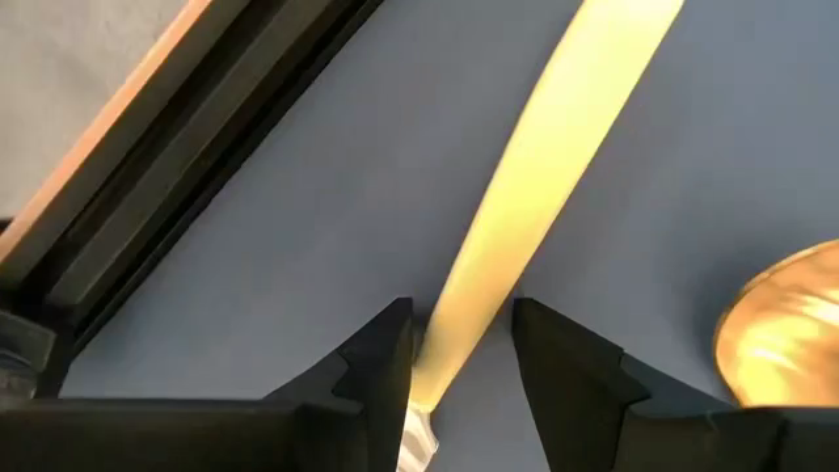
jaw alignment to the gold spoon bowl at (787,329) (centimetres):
right: 8, then down: 0
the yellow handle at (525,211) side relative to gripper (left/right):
right
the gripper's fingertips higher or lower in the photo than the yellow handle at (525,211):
lower
